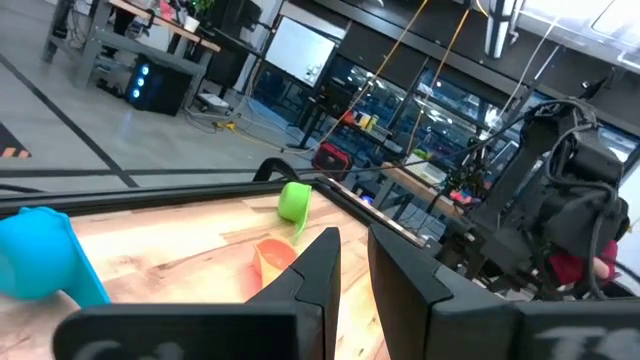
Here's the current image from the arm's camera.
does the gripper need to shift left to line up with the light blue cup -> Yes.
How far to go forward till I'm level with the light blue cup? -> 9.5cm.
